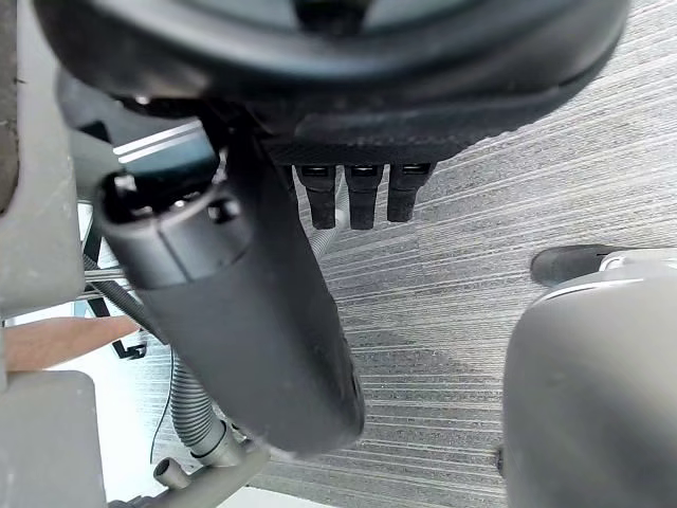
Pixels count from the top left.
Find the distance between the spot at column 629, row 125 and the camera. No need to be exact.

506 millimeters

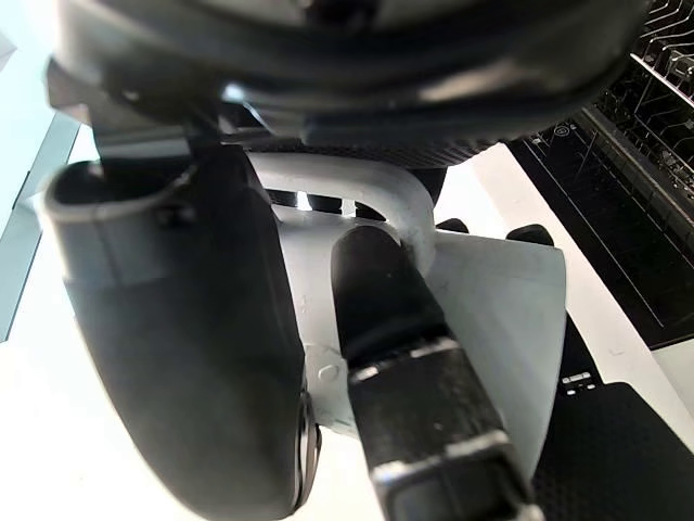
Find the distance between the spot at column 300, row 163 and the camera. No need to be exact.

83 millimeters

